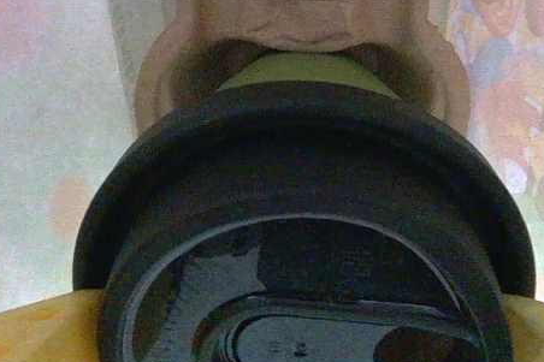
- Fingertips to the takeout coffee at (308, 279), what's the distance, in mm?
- That's about 22 millimeters.
